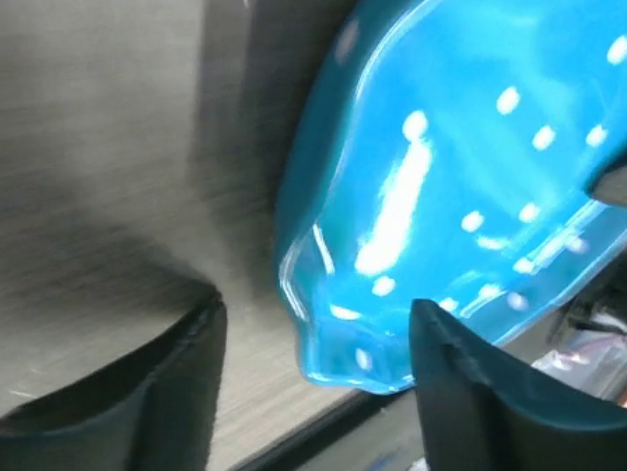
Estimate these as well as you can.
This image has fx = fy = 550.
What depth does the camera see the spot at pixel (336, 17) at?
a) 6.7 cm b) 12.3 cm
b
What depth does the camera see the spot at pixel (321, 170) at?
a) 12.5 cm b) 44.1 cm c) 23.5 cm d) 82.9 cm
a
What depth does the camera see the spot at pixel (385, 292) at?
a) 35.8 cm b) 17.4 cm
b
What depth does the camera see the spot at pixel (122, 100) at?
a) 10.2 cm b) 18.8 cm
a
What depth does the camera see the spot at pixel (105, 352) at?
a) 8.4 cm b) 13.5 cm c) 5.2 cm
b
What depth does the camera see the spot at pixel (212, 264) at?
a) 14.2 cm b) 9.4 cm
a
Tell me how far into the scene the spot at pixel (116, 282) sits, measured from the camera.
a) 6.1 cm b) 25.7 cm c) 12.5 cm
c
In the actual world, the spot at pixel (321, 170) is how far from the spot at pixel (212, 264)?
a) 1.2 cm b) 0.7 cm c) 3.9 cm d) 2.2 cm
c
